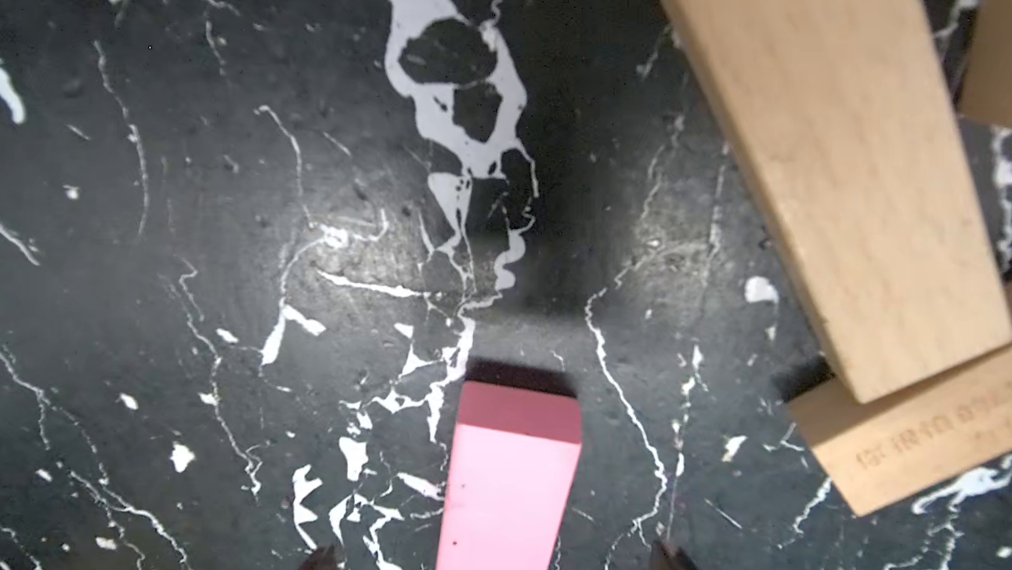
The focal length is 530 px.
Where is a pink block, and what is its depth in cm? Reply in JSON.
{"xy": [515, 448], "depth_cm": 11.7}
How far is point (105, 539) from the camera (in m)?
0.16
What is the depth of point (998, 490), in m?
0.14
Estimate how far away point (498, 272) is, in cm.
11.6
